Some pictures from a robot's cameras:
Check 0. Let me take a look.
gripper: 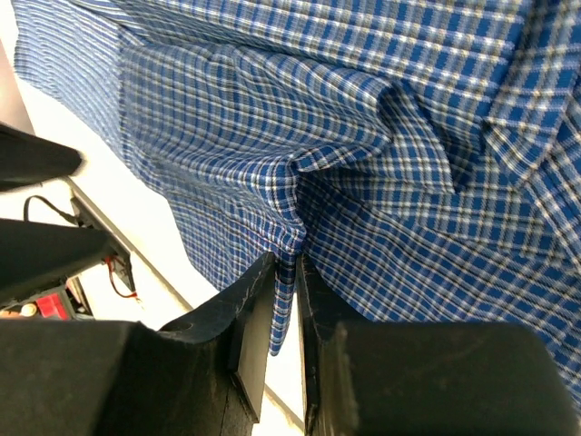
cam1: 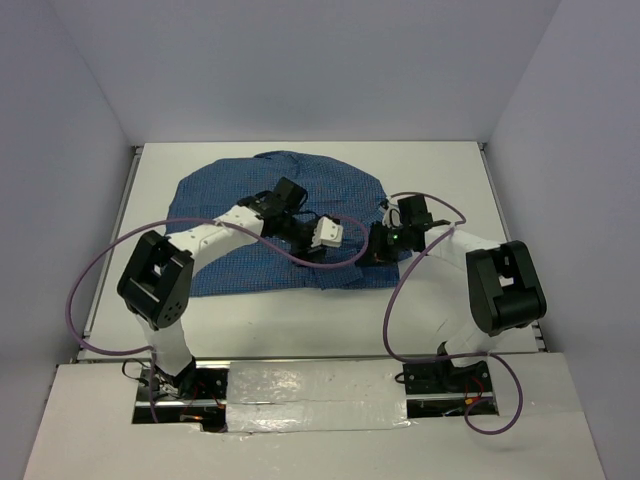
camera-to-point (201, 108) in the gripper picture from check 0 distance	7 inches
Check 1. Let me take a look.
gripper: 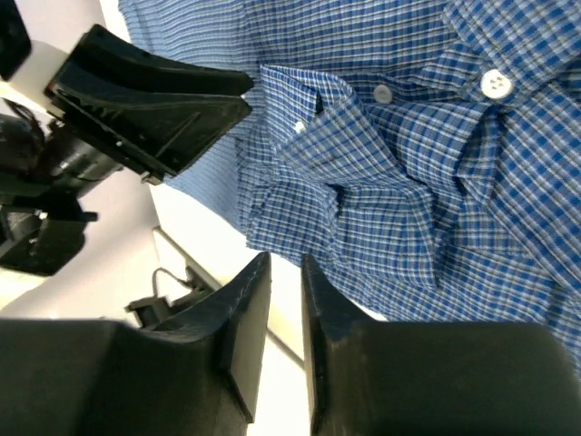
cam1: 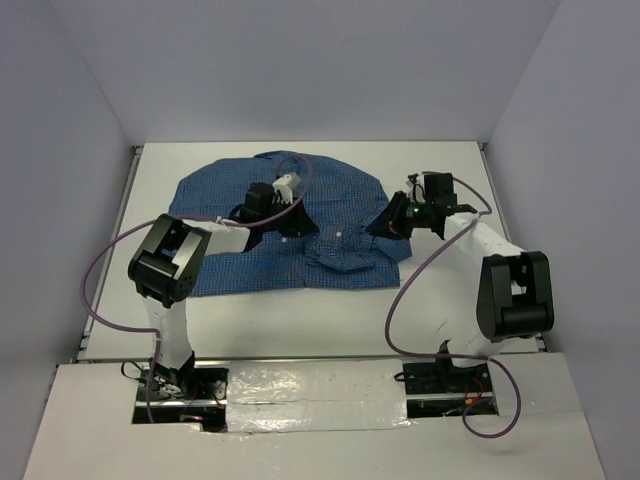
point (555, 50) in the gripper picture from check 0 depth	3 inches
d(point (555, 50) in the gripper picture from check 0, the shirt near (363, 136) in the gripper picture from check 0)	2 inches
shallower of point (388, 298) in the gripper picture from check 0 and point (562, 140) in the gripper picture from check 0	point (562, 140) in the gripper picture from check 0
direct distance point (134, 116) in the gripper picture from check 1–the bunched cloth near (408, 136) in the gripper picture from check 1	7 inches
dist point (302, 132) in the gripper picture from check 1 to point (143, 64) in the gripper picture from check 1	6 inches
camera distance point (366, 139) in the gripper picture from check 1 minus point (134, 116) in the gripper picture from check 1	-2 inches
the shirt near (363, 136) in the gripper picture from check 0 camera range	5 inches
